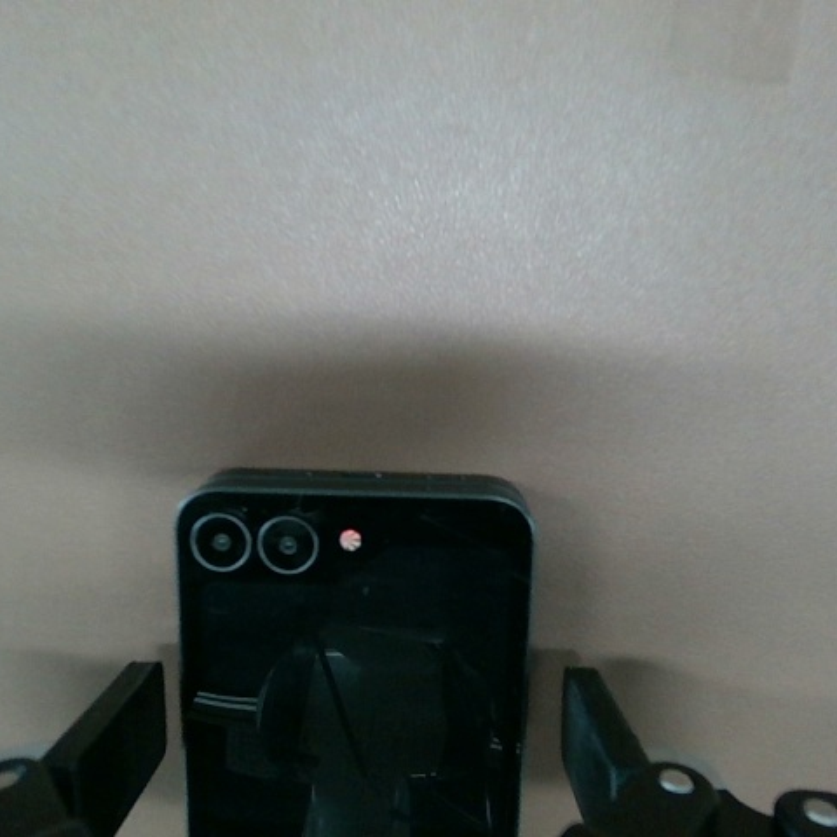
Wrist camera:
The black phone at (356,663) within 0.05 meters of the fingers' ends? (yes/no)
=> Yes
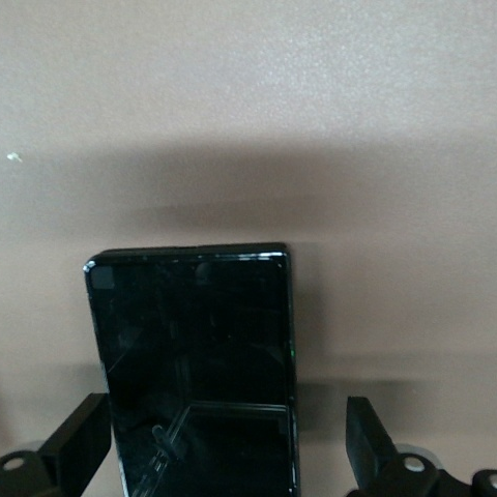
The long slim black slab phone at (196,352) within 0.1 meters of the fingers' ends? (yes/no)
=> Yes
